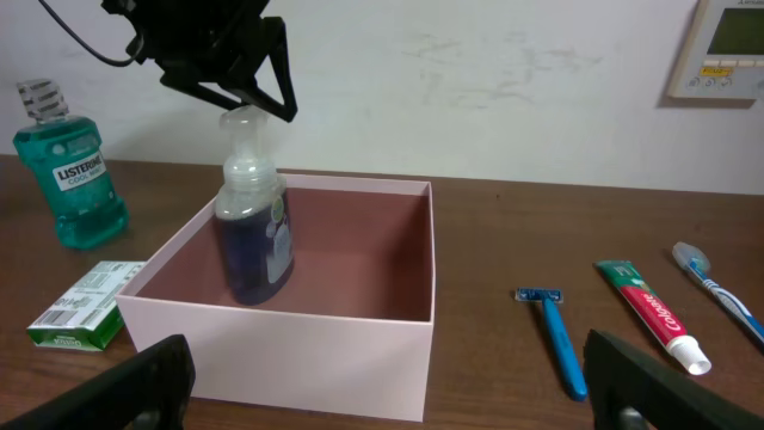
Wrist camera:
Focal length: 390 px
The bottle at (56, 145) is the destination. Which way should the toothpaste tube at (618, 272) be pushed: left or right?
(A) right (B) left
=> B
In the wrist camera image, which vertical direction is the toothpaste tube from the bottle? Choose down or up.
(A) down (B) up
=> A
